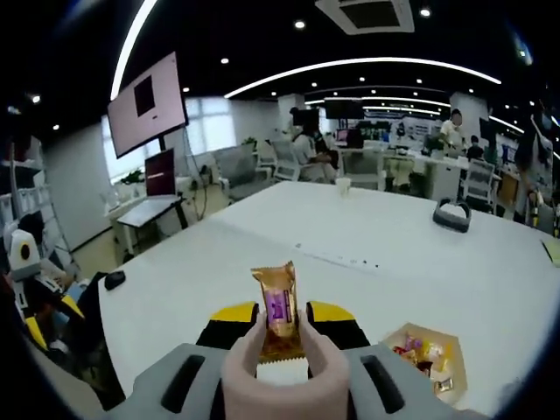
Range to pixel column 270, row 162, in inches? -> About 136.4 inches.
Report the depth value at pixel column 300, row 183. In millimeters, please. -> It's roughly 1130 millimeters from the lens.
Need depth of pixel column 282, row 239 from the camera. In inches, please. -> Roughly 22.8 inches from the viewpoint.
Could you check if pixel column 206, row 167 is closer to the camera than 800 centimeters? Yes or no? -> Yes
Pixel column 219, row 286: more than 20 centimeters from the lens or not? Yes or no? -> Yes
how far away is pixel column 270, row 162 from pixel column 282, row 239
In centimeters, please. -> Around 310.3 centimeters, point to point.
